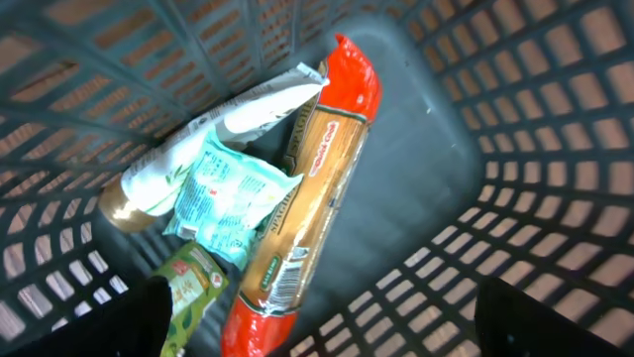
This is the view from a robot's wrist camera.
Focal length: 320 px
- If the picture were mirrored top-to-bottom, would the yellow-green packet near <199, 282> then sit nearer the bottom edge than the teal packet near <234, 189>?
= no
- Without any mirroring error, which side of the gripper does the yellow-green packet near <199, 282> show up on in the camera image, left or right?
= left
